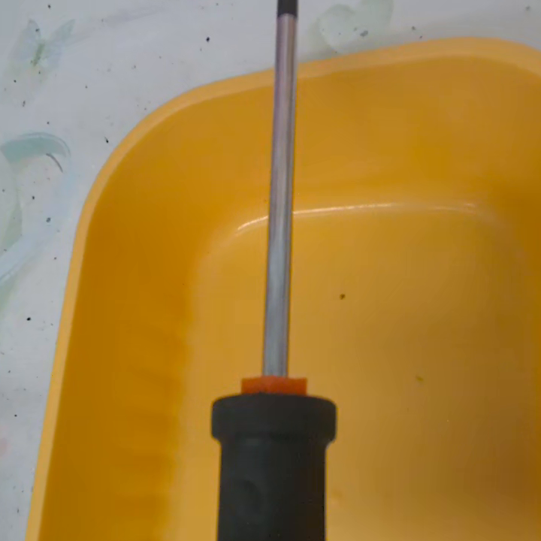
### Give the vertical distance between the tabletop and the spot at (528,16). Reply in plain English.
Its height is 0.0 cm.

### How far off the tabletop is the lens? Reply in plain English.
It's 19.5 cm up.

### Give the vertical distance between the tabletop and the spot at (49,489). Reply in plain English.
Its height is 6.7 cm.

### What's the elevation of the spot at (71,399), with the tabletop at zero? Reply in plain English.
It's 6.4 cm up.

